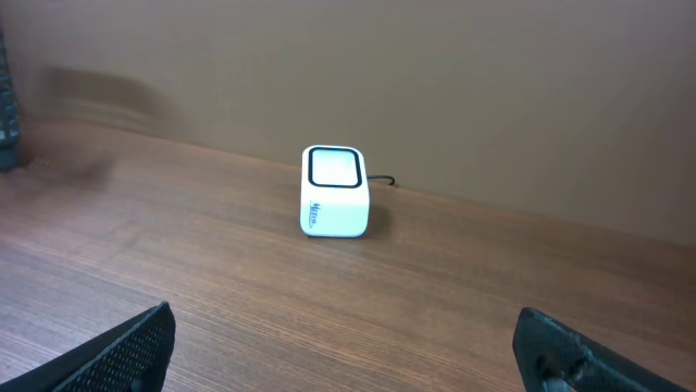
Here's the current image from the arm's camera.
**Tell me which of the spot at pixel (x=298, y=183) and the spot at pixel (x=212, y=254) sits nearer to the lens.
A. the spot at pixel (x=298, y=183) B. the spot at pixel (x=212, y=254)**
B.

**Tell me which of the spot at pixel (x=439, y=223) and the spot at pixel (x=648, y=339) sits nearer to the lens.
A. the spot at pixel (x=439, y=223) B. the spot at pixel (x=648, y=339)**
B.

**Tell me which of the spot at pixel (x=109, y=282) and the spot at pixel (x=392, y=103) sits nearer to the lens.
A. the spot at pixel (x=392, y=103) B. the spot at pixel (x=109, y=282)**
B.

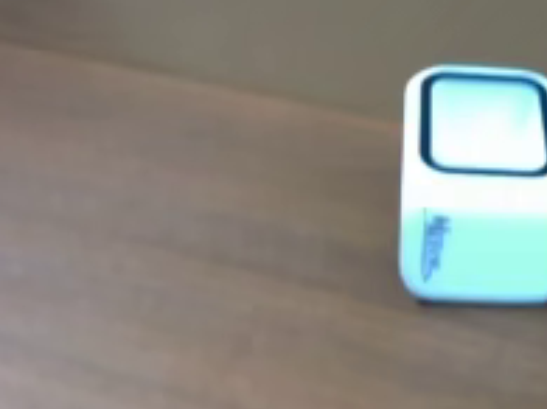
**Tell me which of the spot at pixel (x=189, y=270) and the spot at pixel (x=534, y=376) sits nearer to the lens.
A. the spot at pixel (x=534, y=376) B. the spot at pixel (x=189, y=270)**
A.

**Tell me which of the spot at pixel (x=256, y=359) and the spot at pixel (x=60, y=233) sits nearer to the lens.
A. the spot at pixel (x=256, y=359) B. the spot at pixel (x=60, y=233)**
A.

**Tell me which of the spot at pixel (x=102, y=158) and the spot at pixel (x=122, y=337) sits nearer to the lens.
A. the spot at pixel (x=102, y=158) B. the spot at pixel (x=122, y=337)**
B.

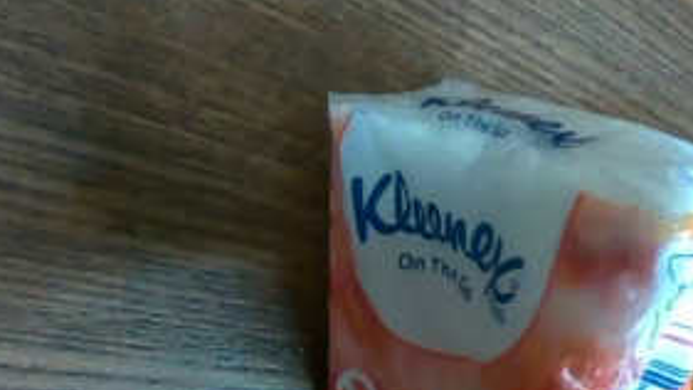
**Tell me which of the spot at pixel (x=496, y=25) and the spot at pixel (x=99, y=107) sits nearer to the lens.
A. the spot at pixel (x=99, y=107) B. the spot at pixel (x=496, y=25)**
A.

**Tell me which of the spot at pixel (x=593, y=132) and the spot at pixel (x=366, y=23) sits nearer to the lens.
A. the spot at pixel (x=593, y=132) B. the spot at pixel (x=366, y=23)**
A.

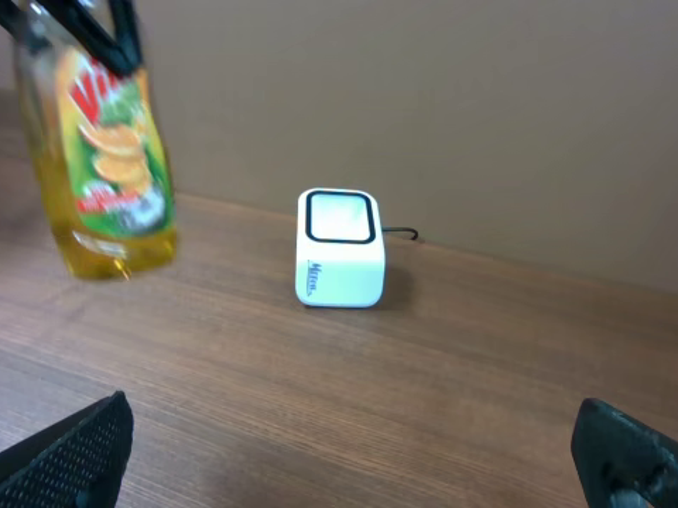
**Tell me which of the spot at pixel (x=7, y=384) and the spot at pixel (x=164, y=103) sits nearer to the lens.
A. the spot at pixel (x=164, y=103) B. the spot at pixel (x=7, y=384)**
B.

**Tell me which of the spot at pixel (x=418, y=463) and the spot at pixel (x=109, y=38) sits nearer to the lens.
A. the spot at pixel (x=109, y=38) B. the spot at pixel (x=418, y=463)**
A.

